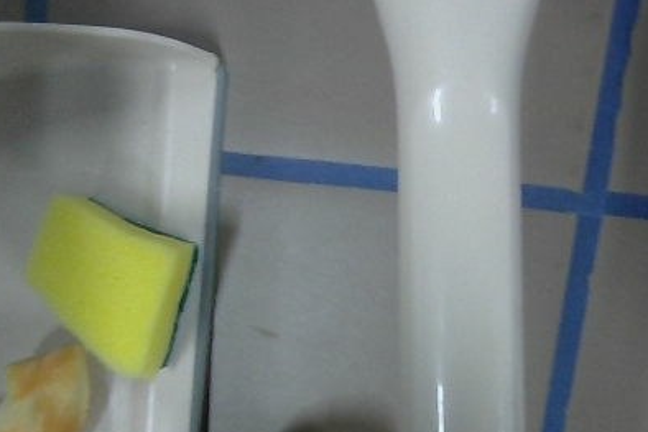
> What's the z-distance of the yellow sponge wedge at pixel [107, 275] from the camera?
31.4 cm
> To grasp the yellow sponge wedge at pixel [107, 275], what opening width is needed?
7.0 cm
